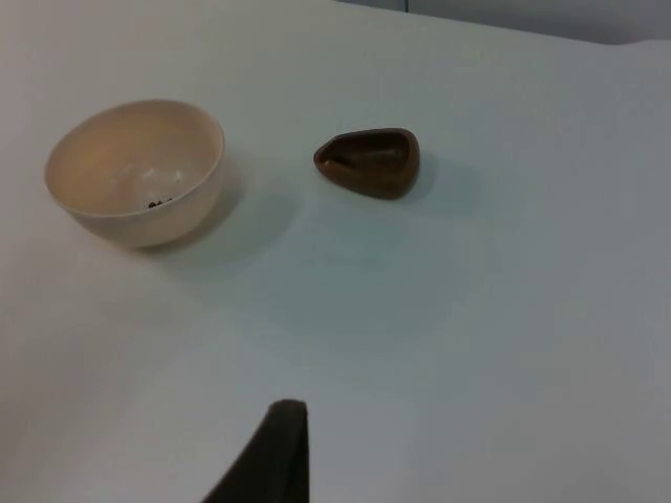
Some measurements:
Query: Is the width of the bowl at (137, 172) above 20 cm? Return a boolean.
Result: false
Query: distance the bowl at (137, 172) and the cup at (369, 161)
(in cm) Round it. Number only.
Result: 21
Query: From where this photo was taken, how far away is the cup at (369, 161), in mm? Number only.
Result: 576
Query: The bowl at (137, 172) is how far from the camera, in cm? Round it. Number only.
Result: 59
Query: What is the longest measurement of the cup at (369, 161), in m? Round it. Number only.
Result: 0.10
